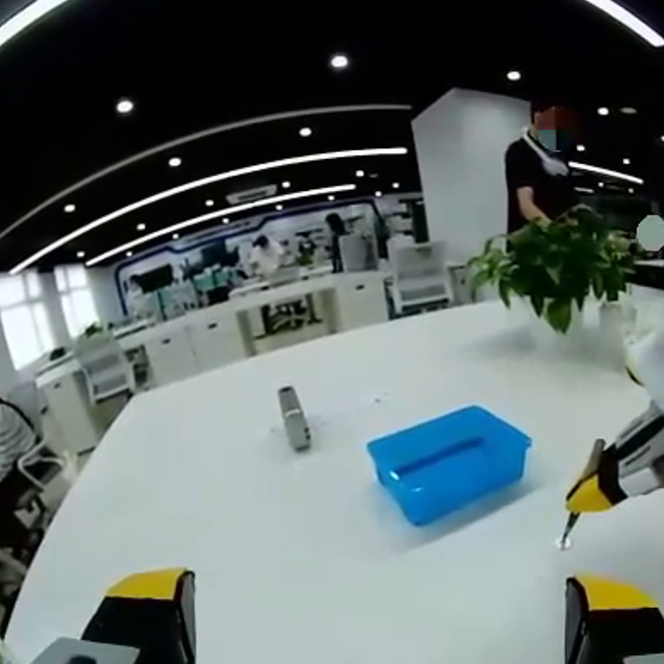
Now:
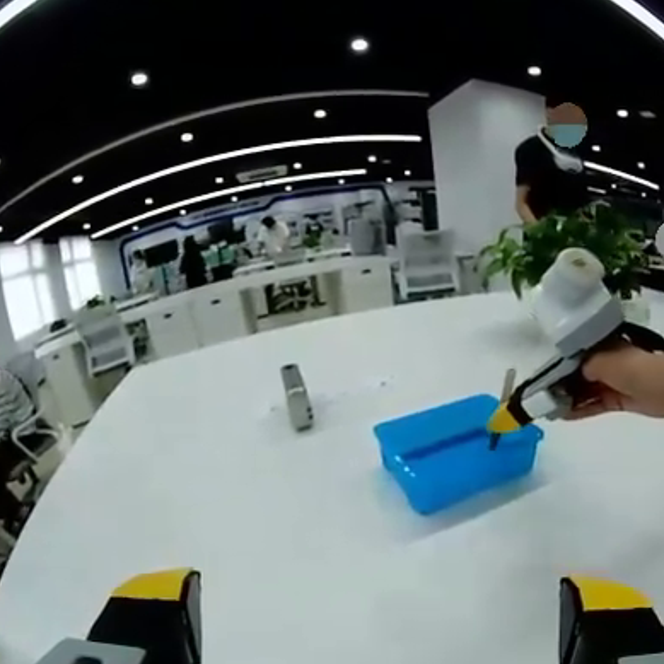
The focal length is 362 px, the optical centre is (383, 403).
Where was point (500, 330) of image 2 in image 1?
[490, 340]
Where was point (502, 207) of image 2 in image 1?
[490, 215]
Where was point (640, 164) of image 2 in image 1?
[626, 160]
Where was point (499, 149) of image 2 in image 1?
[484, 156]
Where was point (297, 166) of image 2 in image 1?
[286, 185]
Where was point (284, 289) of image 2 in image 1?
[280, 308]
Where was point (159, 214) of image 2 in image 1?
[152, 239]
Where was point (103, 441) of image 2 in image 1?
[108, 468]
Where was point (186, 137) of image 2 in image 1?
[175, 162]
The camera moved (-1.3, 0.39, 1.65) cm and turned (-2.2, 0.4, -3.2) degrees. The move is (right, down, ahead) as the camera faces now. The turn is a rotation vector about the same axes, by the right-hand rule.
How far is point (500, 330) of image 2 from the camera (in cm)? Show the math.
Same point in image 1: (490, 340)
Lens distortion: too large to triangulate
Depth ≈ 87.6 cm
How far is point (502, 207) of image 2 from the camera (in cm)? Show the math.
Same point in image 1: (490, 215)
Lens distortion: too large to triangulate
Depth ≈ 263.8 cm
